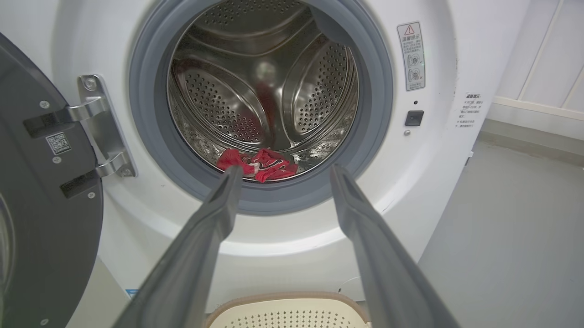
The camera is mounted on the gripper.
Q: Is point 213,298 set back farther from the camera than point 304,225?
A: yes
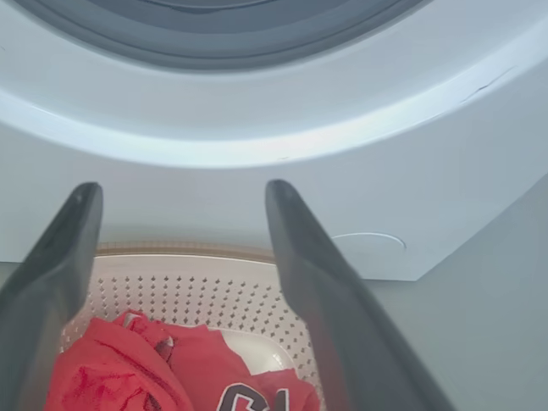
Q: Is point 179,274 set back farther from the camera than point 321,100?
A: yes
